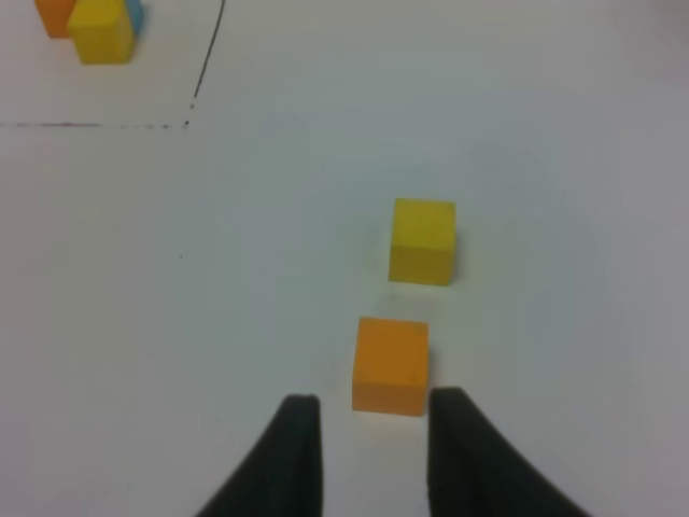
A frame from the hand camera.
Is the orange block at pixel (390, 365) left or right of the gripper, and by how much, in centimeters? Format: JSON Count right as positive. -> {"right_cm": 2.8}
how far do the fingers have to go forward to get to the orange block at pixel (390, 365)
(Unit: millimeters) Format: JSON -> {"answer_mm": 211}
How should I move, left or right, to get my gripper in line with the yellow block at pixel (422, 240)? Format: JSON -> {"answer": "right"}
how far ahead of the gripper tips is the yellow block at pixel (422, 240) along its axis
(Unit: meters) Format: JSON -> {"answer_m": 0.285}
